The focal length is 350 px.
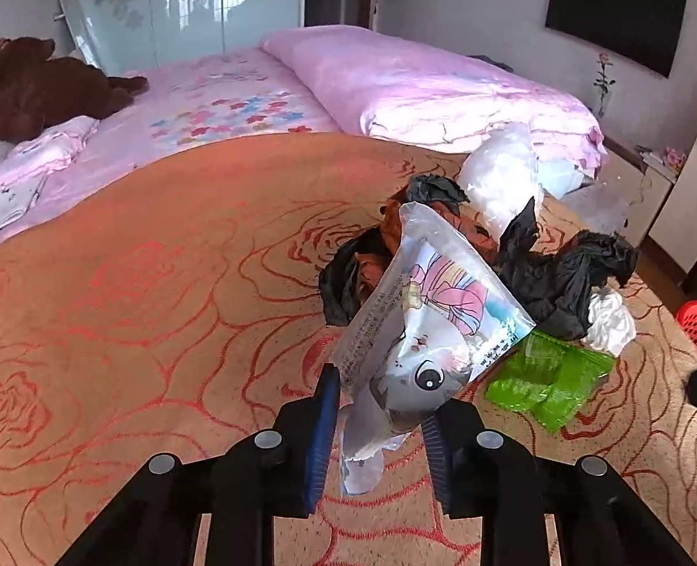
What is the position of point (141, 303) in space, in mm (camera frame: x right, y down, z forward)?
(-132, 12, 195)

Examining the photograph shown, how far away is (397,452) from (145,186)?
33.5 centimetres

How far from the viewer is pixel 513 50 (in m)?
1.910

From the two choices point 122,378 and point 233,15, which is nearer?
point 122,378

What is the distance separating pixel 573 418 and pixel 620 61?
84.60 inches

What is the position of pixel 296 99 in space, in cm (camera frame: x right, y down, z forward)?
(-15.4, -52.2, 89.8)

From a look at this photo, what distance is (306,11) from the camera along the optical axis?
9.261 ft

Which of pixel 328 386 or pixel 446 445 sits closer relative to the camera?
pixel 446 445

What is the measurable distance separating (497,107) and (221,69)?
4.218 feet

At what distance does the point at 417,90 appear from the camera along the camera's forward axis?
63.3 cm

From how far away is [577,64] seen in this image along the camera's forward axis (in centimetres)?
149.6

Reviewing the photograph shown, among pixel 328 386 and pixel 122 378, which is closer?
pixel 328 386

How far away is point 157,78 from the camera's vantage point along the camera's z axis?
1390 mm

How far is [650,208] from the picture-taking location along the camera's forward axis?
1.116 m

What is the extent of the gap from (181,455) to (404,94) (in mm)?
681

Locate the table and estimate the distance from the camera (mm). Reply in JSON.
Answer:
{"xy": [119, 308], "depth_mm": 192}

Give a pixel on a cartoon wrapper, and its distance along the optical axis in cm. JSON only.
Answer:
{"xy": [426, 324], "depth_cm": 8.9}

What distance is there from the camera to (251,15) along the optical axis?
2515 mm

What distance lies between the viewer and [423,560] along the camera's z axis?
4.25 inches
